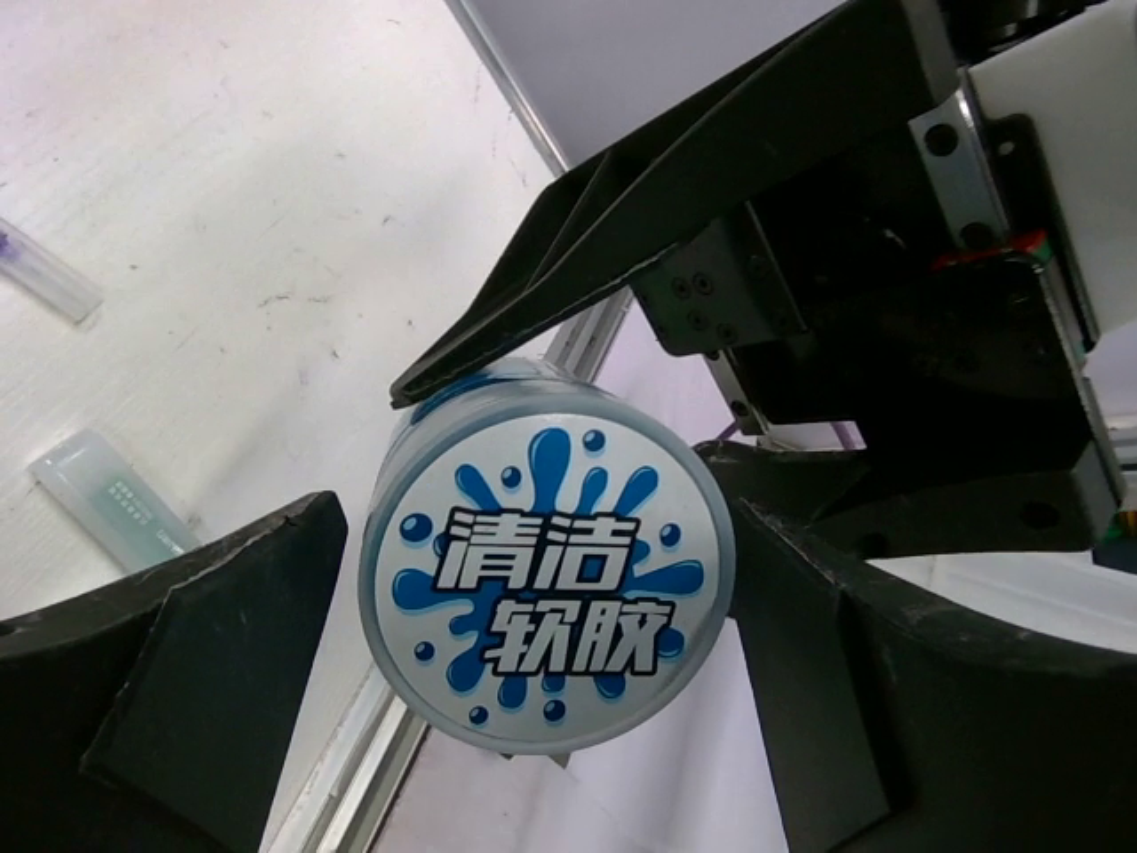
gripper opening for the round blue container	65 mm
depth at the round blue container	116 mm
